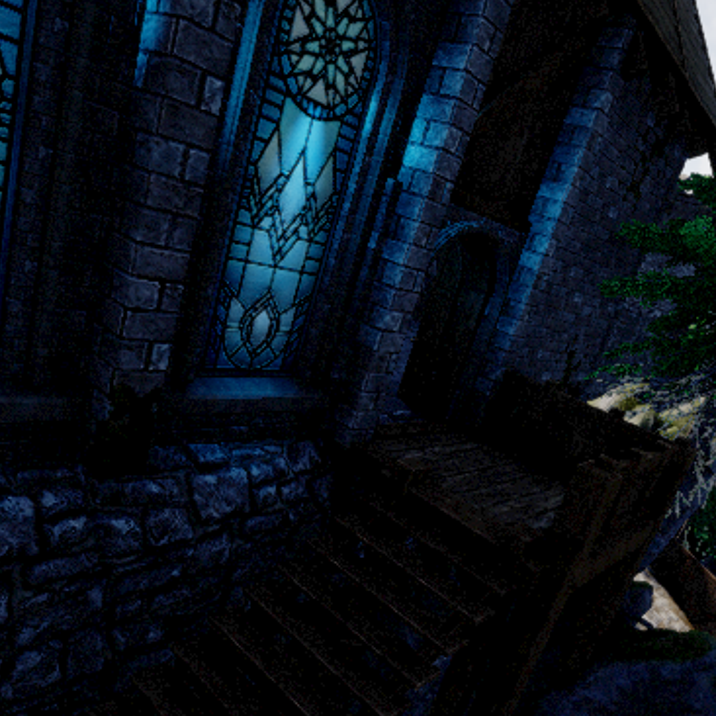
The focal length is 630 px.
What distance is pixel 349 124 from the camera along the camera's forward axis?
20.8ft

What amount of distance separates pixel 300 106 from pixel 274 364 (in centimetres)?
247

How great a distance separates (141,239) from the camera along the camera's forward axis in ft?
15.4

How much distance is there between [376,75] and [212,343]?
9.86 ft

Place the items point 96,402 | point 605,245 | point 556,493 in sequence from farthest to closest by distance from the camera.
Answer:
1. point 605,245
2. point 556,493
3. point 96,402

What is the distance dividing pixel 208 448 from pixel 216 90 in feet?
10.6

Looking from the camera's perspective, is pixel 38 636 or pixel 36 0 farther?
pixel 38 636

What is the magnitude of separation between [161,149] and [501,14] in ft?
12.9

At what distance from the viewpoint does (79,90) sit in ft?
14.4

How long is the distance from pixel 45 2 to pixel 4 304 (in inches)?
75.9

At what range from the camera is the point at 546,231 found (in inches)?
355

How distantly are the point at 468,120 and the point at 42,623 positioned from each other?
613cm

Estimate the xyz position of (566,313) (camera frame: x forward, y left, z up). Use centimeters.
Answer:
(1139, -381, 73)

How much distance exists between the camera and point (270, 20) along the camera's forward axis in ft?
17.5

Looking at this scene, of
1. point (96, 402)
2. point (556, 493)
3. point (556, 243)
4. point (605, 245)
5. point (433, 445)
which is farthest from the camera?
point (605, 245)

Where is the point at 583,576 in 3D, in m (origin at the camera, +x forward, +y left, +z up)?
(6.10, -2.34, -2.26)

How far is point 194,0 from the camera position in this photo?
4415mm

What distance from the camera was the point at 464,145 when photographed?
6.89m

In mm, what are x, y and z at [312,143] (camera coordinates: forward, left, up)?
(6113, 402, 1923)

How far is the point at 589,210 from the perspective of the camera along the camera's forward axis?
1050cm

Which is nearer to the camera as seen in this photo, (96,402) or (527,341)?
(96,402)

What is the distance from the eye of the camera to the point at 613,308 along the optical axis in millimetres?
12933

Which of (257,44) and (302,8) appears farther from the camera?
(302,8)
